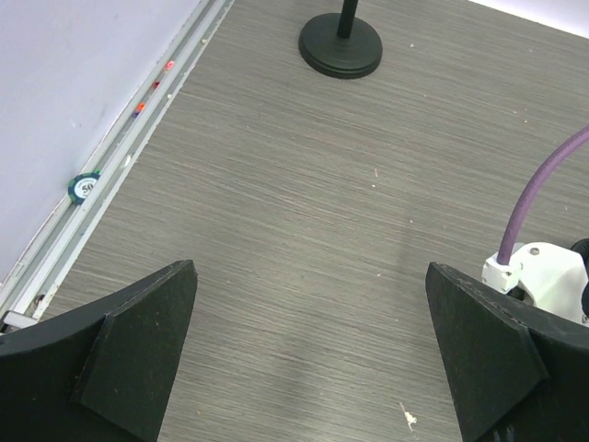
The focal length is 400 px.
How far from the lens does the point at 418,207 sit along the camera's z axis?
0.42 metres

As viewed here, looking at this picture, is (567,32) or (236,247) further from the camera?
(567,32)

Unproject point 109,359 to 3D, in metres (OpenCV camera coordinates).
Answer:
(-0.041, 0.030, 0.089)

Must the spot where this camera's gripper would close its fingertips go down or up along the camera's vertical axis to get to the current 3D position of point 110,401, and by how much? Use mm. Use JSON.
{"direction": "down", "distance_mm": 21}

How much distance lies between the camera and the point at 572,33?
1.952 feet

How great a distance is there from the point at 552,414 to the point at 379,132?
0.42 meters

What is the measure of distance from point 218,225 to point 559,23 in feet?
2.04

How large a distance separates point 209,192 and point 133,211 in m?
0.07

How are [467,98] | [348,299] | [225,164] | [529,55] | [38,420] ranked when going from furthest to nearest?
[529,55] > [467,98] > [225,164] > [348,299] > [38,420]

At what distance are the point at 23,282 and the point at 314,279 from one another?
274 mm

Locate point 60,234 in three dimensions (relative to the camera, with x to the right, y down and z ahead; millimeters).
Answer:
(-230, 13, 403)

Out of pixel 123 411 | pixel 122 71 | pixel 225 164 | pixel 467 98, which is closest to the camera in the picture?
pixel 123 411

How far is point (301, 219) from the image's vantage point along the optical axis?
40.3 centimetres

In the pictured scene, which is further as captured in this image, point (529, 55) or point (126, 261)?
point (529, 55)

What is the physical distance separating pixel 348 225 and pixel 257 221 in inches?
3.63

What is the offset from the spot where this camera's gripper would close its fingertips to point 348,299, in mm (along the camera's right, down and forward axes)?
(45, 55, 220)

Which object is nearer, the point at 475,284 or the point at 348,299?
the point at 475,284

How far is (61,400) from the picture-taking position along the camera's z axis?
0.07 meters

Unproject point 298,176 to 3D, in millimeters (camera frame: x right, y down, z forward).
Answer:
(5, -48, 427)

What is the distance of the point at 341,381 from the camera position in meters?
0.34

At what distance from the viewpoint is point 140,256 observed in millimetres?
373

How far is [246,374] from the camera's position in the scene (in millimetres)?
334

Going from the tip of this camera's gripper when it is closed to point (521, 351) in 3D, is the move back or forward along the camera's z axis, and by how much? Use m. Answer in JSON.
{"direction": "back", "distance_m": 0.071}

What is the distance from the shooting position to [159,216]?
1.287ft

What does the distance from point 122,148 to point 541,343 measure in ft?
1.46

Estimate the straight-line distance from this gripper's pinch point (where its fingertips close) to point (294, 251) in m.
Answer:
0.24

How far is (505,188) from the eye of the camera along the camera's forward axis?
0.44m
